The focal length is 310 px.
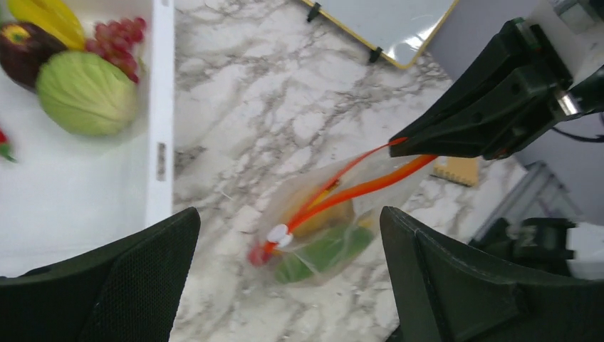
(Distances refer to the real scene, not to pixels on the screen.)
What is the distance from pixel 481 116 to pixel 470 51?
56.6 cm

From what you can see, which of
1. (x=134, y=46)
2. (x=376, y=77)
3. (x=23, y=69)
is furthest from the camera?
(x=376, y=77)

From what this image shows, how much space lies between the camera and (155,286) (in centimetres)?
10.3

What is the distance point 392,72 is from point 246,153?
369mm

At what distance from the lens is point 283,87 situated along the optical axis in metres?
0.538

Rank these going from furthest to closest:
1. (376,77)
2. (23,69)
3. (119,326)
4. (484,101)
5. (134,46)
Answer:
1. (376,77)
2. (134,46)
3. (23,69)
4. (484,101)
5. (119,326)

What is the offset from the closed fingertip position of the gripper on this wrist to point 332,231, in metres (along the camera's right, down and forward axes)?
(0.037, 0.041, 0.179)

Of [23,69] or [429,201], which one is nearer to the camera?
[23,69]

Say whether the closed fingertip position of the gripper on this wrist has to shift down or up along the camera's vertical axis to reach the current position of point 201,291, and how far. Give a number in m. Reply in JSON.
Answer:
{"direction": "down", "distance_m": 0.129}

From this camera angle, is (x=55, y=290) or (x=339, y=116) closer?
(x=55, y=290)

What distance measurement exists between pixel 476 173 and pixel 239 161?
1.508 ft

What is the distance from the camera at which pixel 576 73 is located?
18.7 centimetres

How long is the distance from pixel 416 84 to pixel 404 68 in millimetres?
55

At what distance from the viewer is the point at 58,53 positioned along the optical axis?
1.196 feet

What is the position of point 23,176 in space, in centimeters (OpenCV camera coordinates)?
(-33.6, 0.2, 36.4)

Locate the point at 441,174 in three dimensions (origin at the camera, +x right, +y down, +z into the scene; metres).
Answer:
(0.257, -0.001, 0.577)

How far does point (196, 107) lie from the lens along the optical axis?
471mm

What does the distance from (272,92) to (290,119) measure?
0.190ft

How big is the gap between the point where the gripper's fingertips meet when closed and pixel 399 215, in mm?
51

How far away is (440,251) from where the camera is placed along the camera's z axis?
90 mm

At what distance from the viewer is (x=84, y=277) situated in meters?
0.070

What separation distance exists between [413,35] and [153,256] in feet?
2.091

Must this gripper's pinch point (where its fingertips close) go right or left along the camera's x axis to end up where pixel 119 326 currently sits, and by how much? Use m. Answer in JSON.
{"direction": "left", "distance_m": 0.043}

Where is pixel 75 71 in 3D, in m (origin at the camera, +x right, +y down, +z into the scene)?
(-0.249, -0.112, 0.331)

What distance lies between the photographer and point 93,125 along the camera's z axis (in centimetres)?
35.9

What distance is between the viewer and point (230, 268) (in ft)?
1.339

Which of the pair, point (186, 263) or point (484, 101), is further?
point (484, 101)
